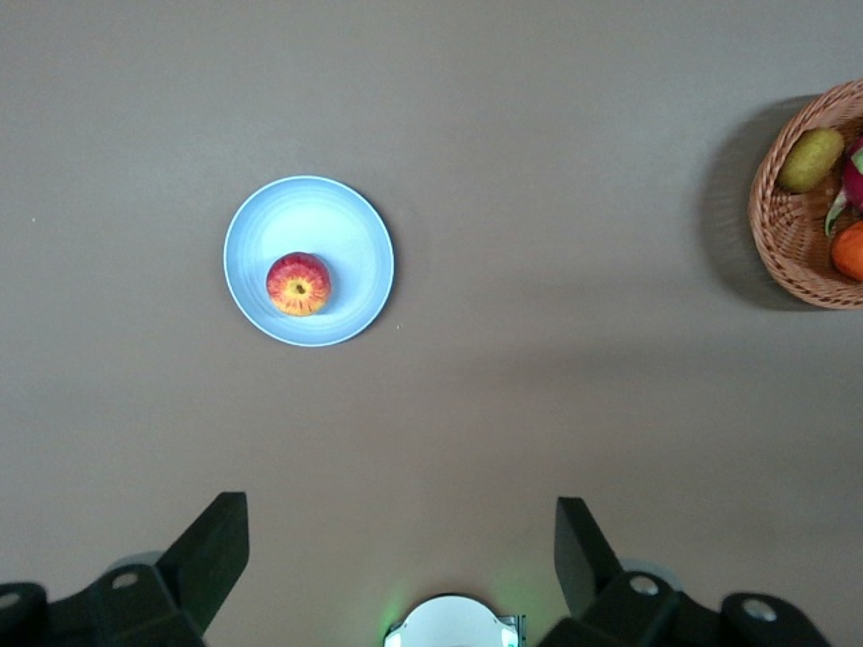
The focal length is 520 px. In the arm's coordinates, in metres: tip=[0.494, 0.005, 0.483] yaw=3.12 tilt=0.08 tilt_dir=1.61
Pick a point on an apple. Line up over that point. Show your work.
Apple: at (298, 276)
Spot straight below the gripper: (425, 312)
Offset right in the picture: about -0.136 m
Offset up in the picture: about 0.051 m
Picture right, in the arm's axes = (cos(yaw), sin(yaw)) = (cos(3.12), sin(3.12)) = (-1.000, 0.022)
Picture up, in the arm's axes = (-sin(yaw), cos(yaw)) = (-0.022, -1.000)
Move = offset right * picture right + offset up * picture up = -0.136 * (-1.000, 0.022) + 0.051 * (-0.022, -1.000) = (0.135, -0.054) m
New position = tip + move = (0.494, 0.005) + (0.135, -0.054) = (0.629, -0.049) m
Length of the move = sqrt(0.135^2 + (-0.054)^2) = 0.145 m
Lined up before the move (within 0.02 m)? 0.145 >= 0.02, so no
